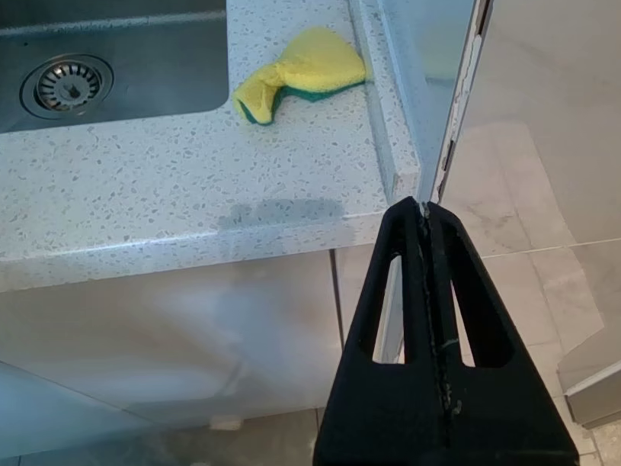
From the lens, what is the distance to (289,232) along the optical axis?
1.064ft

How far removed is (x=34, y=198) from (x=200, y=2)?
1.657 ft

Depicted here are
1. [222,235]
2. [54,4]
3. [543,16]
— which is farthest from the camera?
[54,4]

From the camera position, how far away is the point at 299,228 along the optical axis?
32.3 centimetres

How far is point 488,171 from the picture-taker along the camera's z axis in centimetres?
25.9

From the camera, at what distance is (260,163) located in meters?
0.344

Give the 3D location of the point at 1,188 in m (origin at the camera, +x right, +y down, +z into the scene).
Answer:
(-0.199, -0.029, 0.347)

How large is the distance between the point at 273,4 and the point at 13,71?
1.558 ft

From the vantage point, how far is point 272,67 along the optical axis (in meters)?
0.352

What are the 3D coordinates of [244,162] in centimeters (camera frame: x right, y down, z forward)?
(-4.2, -4.8, 34.4)

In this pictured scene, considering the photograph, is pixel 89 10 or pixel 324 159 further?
pixel 89 10

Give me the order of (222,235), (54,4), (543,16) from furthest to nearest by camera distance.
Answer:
(54,4) > (222,235) > (543,16)

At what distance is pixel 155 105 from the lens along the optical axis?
2.210 feet

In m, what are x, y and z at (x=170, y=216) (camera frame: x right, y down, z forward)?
(-0.087, -0.011, 0.328)

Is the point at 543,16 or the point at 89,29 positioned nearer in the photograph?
the point at 543,16

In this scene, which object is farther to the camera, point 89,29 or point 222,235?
point 89,29

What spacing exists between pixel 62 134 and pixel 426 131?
25.7 centimetres

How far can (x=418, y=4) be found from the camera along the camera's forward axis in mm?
247

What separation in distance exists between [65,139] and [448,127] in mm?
271

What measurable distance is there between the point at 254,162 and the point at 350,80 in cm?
9.3

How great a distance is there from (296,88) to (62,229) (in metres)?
0.179

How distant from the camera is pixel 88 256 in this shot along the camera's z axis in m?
0.325

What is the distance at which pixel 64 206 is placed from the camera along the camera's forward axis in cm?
33.7
